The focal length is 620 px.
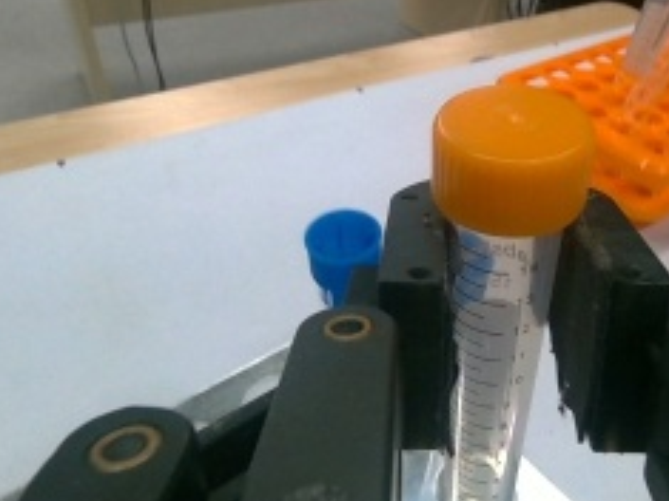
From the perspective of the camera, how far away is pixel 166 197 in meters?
0.355

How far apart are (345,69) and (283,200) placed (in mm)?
219

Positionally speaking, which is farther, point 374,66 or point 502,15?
point 502,15

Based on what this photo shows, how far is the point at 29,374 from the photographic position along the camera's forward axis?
0.266 m

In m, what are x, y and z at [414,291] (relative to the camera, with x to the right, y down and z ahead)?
(0.010, 0.005, 0.078)

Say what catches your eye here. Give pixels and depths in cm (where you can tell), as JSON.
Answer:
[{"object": "blue cap", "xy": [343, 249], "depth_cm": 11.5}, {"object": "orange-capped tube", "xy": [502, 311]}]

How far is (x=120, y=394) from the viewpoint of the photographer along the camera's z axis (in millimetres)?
257

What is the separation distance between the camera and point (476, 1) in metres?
1.857

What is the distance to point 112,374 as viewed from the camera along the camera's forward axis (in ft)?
0.867

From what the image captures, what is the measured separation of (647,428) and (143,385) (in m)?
0.217

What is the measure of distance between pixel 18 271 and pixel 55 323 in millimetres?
43

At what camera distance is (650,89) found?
292 millimetres

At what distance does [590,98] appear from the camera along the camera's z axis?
337 mm

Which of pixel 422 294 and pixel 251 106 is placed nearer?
pixel 422 294

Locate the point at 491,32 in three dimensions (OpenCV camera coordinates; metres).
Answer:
(0.157, -0.218, 0.594)

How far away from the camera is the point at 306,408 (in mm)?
62

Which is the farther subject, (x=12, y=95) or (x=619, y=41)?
(x=12, y=95)

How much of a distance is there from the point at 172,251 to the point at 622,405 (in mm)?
270
